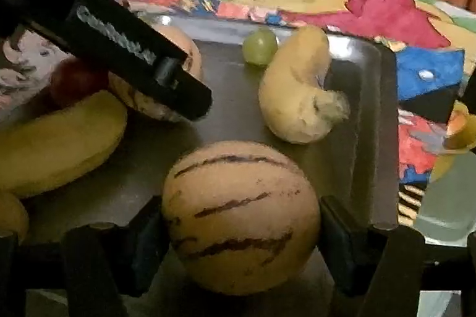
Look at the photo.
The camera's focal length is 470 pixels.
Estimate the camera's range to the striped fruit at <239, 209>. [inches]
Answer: 4.6 in
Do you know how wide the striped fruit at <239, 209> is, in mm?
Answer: 42 mm
